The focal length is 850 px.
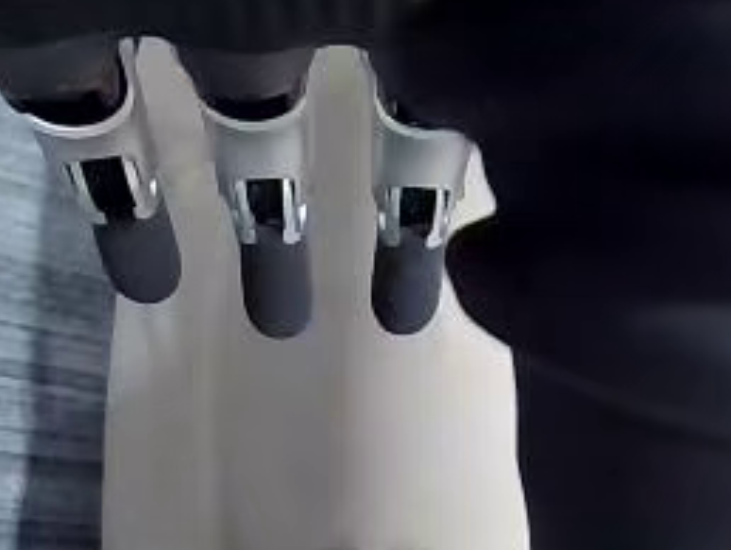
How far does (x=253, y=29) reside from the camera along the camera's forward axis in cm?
9.3

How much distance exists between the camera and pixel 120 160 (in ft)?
0.518

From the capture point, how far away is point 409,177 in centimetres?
15.5

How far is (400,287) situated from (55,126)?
0.070 m

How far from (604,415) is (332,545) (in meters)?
0.270

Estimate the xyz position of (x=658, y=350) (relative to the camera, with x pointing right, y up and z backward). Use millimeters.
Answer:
(21, -5, -59)

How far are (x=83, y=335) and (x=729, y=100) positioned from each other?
530mm

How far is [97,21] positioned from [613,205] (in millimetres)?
63

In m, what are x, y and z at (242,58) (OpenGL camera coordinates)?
(-0.016, 0.029, -0.127)

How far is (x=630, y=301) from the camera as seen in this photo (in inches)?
2.37

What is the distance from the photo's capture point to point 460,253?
0.251ft

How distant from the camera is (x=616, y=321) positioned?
0.200ft

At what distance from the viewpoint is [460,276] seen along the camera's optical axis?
0.076 m

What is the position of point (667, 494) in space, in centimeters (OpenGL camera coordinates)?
(2.3, -1.6, -6.1)

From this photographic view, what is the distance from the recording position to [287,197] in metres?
0.174

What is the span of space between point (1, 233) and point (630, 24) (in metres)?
0.533

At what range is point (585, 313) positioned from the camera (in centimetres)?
6.2
